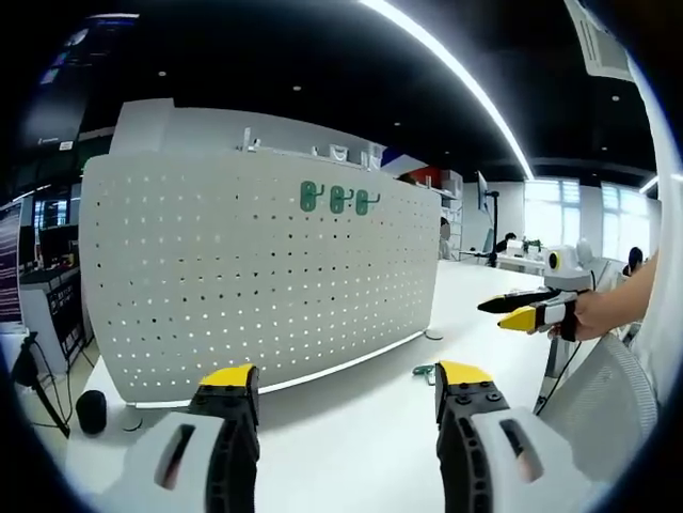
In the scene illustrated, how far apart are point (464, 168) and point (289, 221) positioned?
213.30 inches

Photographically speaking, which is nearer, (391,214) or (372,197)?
(372,197)

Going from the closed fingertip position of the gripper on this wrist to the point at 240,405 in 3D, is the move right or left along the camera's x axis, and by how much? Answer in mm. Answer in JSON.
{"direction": "left", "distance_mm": 37}

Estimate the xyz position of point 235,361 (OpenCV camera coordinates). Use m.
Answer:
(-0.163, 0.150, 0.286)

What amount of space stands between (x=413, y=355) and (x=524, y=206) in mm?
5862

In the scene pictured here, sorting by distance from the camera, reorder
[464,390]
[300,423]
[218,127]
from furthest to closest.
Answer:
[218,127], [300,423], [464,390]

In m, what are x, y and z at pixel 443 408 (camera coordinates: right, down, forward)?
(0.041, 0.062, 0.073)

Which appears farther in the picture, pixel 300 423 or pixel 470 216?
pixel 470 216

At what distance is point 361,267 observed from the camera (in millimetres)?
401

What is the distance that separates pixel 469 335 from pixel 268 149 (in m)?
2.381

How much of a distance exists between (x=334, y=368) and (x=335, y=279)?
0.583 ft

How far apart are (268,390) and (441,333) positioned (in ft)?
1.500

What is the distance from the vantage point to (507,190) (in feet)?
14.553

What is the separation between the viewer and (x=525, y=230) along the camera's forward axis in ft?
13.644

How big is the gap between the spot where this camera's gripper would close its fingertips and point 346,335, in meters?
0.294

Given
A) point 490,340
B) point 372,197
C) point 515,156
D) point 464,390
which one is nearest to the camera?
point 464,390

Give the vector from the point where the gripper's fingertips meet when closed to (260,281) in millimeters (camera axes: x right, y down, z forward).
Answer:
(-113, -22, 174)

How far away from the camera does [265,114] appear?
2434 mm

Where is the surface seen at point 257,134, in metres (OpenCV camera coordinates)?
(-1.122, -1.636, 2.434)

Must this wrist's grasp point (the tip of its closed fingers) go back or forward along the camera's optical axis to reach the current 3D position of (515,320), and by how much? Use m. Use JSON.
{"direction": "forward", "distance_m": 0.074}

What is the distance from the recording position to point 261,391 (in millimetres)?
314

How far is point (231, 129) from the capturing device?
2.218 meters

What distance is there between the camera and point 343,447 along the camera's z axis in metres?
0.221

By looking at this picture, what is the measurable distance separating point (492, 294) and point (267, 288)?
3.376 feet

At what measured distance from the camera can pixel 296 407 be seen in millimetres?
294

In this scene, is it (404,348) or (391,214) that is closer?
(391,214)

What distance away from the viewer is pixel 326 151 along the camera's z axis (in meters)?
3.034
